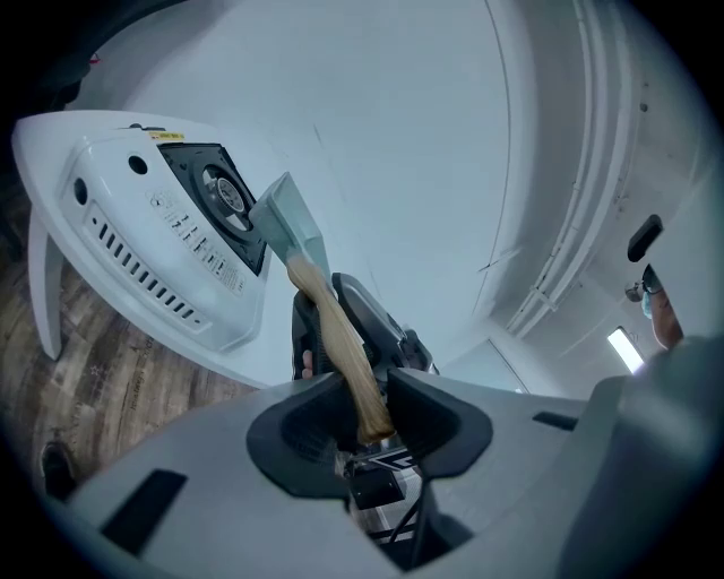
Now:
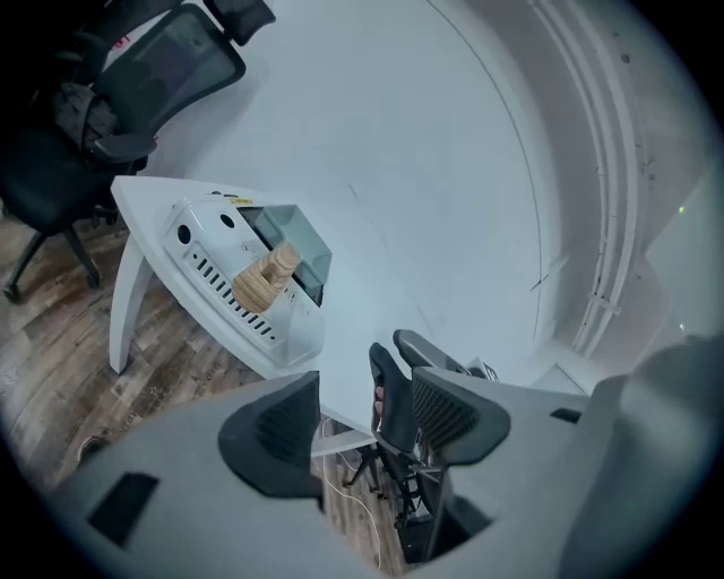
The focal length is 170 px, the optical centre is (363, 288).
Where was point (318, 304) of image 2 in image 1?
[256, 272]
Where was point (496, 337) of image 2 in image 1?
[437, 307]
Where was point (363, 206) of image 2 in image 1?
[325, 154]
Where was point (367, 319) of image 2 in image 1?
hidden
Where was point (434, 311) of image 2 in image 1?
[384, 277]
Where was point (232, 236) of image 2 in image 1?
[141, 188]
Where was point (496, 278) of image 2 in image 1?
[447, 254]
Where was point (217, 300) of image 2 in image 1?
[125, 277]
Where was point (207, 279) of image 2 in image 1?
[111, 251]
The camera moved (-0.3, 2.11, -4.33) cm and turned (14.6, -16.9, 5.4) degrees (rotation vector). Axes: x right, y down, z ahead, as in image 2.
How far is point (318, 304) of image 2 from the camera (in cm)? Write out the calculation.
In image 1: (256, 272)
Lens distortion: too large to triangulate
Estimated depth: about 31.0 cm
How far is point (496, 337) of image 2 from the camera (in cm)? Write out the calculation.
In image 1: (437, 307)
Lens distortion: too large to triangulate
Estimated depth: about 123.9 cm
